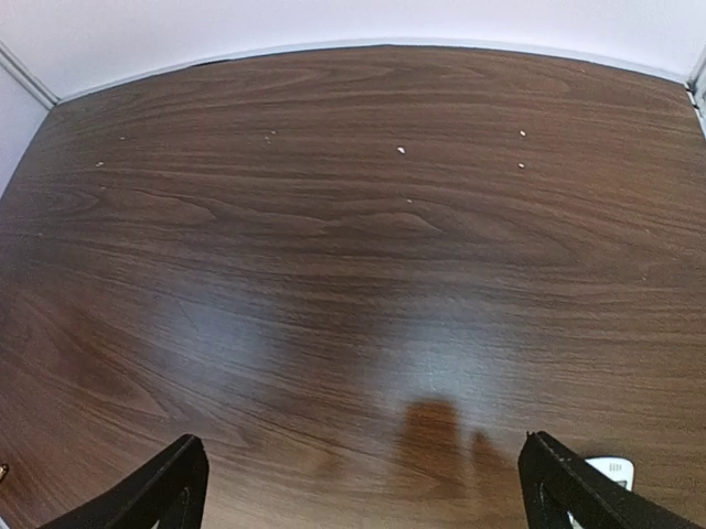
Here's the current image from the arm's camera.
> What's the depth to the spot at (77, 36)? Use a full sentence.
Measured from the camera, the spot at (77, 36) is 44.9 centimetres away.
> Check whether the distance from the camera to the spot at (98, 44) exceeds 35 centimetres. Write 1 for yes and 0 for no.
1
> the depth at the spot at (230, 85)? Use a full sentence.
The spot at (230, 85) is at a depth of 41.6 centimetres.
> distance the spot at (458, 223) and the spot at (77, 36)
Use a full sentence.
The distance of the spot at (458, 223) from the spot at (77, 36) is about 70.6 centimetres.
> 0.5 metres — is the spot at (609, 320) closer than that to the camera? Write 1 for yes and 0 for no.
1
